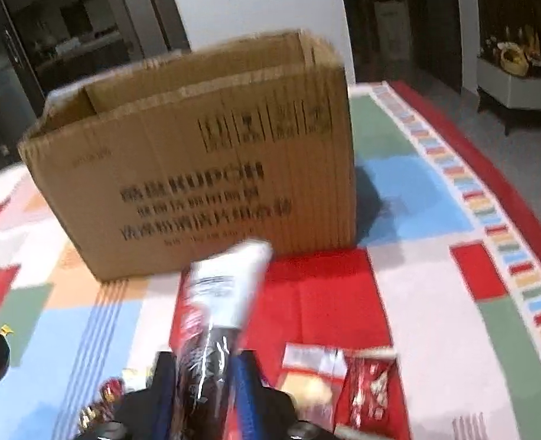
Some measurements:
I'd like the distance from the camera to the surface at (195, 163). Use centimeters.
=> 23.5 centimeters
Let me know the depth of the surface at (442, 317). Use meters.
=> 0.231 meters
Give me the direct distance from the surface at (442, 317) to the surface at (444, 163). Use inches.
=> 8.3 inches
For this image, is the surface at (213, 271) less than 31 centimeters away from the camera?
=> yes
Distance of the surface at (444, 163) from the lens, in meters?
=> 0.379 meters
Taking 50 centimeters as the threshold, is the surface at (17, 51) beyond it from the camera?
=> yes
